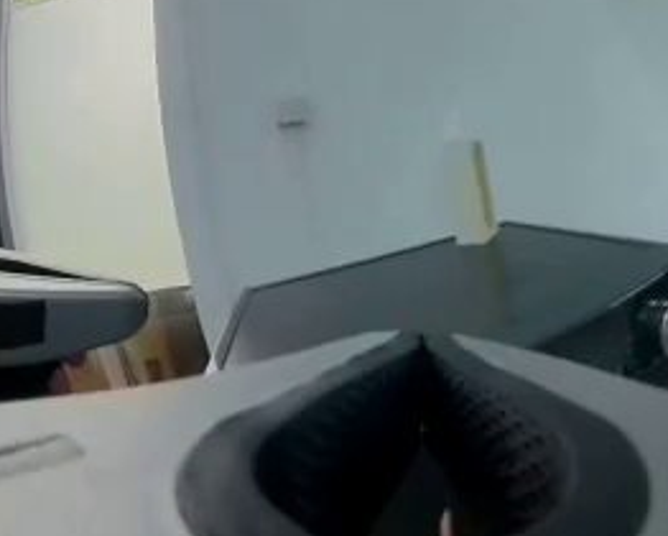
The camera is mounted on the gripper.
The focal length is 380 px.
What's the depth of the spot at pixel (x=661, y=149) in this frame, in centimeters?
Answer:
107.1 cm, roughly.
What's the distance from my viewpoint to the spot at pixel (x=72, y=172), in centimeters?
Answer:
Roughly 144.7 cm from the viewpoint.
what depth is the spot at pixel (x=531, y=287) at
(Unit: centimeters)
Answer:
I'd estimate 45.2 cm.
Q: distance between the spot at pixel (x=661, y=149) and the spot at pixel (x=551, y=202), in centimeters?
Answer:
About 56.1 cm apart.
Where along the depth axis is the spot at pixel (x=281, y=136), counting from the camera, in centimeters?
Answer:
It's 106.7 cm away.
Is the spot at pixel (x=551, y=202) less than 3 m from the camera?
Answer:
yep
